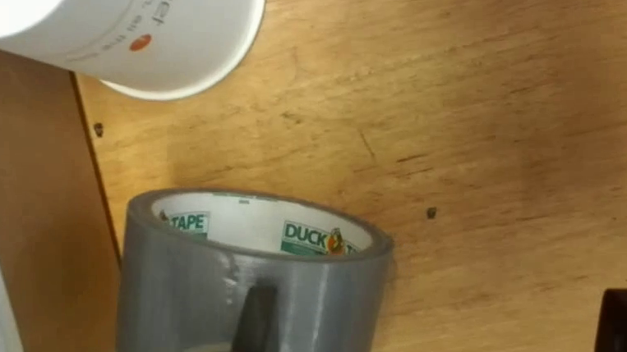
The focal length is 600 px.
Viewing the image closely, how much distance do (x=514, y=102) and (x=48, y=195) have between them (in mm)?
177

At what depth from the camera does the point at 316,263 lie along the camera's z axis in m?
0.164

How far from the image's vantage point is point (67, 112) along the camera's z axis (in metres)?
0.247

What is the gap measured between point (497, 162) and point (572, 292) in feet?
0.203

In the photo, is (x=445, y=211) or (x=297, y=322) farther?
(x=445, y=211)

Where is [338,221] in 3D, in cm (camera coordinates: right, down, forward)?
(0.9, 1.7, 22.8)

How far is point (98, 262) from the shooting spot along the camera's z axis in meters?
0.246

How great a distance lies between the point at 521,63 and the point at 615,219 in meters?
0.072

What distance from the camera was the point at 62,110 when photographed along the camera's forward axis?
0.243 metres

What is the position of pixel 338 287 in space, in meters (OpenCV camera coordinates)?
(0.007, 0.032, 0.169)

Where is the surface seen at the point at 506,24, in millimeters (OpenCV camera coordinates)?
(73, -57, 230)

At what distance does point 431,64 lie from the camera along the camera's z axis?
236 millimetres

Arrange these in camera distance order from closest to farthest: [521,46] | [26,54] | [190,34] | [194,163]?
[26,54] → [190,34] → [521,46] → [194,163]

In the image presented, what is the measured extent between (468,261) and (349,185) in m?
0.058

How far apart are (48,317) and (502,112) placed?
181mm

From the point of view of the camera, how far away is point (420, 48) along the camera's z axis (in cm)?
23.6

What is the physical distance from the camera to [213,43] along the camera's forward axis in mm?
222

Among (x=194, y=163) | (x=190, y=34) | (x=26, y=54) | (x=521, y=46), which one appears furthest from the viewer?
(x=194, y=163)

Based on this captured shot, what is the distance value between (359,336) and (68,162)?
135mm

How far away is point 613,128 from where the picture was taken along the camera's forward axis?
229 mm

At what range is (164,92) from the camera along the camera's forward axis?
248mm

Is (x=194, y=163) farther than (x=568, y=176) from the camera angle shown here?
Yes

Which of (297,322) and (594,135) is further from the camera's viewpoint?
(594,135)
